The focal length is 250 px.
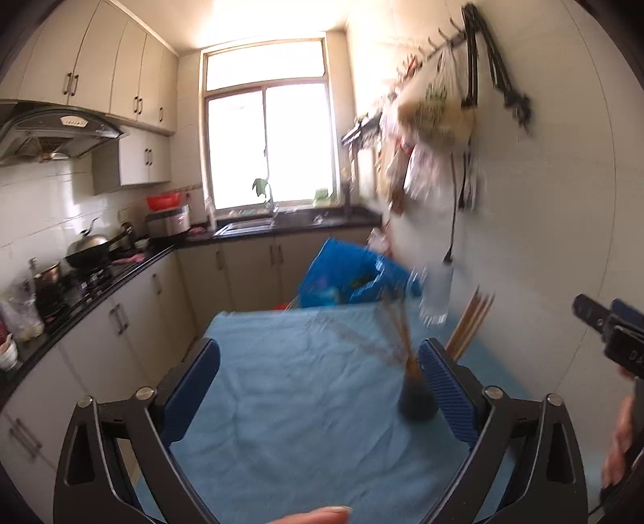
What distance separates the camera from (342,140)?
6.039 feet

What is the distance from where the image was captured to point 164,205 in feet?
5.482

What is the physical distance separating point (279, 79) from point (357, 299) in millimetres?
2089

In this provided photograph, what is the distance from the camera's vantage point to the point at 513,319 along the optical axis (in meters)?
0.497

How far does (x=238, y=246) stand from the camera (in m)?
1.568

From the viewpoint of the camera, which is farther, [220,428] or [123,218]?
[123,218]

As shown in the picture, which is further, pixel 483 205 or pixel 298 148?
pixel 298 148

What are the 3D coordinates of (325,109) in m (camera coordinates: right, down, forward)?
(0.045, -1.421, 1.859)

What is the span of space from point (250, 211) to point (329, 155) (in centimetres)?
85.2

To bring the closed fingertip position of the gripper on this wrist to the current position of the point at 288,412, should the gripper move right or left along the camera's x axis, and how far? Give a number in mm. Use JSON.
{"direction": "left", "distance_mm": 55}

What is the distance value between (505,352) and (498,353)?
31mm

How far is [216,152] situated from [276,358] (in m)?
2.061

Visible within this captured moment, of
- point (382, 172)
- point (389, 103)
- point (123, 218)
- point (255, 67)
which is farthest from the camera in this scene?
point (255, 67)

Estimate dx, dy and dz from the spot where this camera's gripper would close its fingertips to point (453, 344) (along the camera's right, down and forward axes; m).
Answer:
(0.208, 0.081, 0.203)

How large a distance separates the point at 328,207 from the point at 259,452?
6.466 feet

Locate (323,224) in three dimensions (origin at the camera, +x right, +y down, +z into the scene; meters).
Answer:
(0.023, -0.299, 1.607)

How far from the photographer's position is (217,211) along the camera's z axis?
2.094 m

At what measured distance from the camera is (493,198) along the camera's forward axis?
54.1cm

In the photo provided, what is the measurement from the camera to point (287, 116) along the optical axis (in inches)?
73.44

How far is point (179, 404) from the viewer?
0.221ft

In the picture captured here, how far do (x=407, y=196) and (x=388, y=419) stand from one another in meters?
1.032

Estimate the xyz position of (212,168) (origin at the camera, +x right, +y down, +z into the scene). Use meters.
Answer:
(-0.980, -0.924, 1.969)

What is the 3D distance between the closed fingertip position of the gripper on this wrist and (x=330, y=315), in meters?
0.570

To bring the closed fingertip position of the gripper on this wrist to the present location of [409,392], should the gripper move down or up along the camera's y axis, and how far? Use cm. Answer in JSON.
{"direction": "down", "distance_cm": 14.9}

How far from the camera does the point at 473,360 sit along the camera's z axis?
1.480ft

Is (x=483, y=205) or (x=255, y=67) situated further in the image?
(x=255, y=67)

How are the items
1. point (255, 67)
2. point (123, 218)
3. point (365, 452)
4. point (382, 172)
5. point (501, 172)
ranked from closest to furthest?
1. point (365, 452)
2. point (501, 172)
3. point (382, 172)
4. point (123, 218)
5. point (255, 67)
